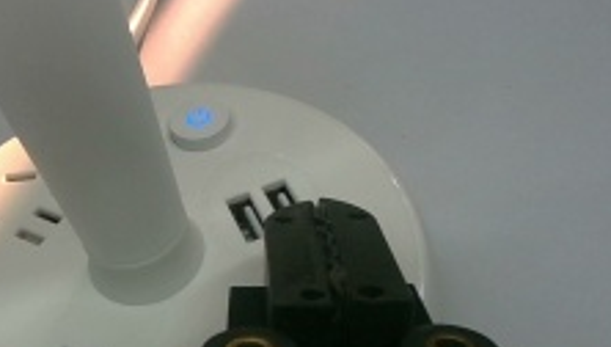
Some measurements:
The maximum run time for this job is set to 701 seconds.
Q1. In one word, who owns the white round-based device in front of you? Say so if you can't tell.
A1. Unknown

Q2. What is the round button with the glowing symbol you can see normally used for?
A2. It is normally used to turn the device on or off.

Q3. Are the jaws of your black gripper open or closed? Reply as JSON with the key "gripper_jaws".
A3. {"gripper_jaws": "closed"}

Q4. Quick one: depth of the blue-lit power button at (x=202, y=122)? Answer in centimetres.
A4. 14.8

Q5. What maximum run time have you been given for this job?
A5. 701 seconds

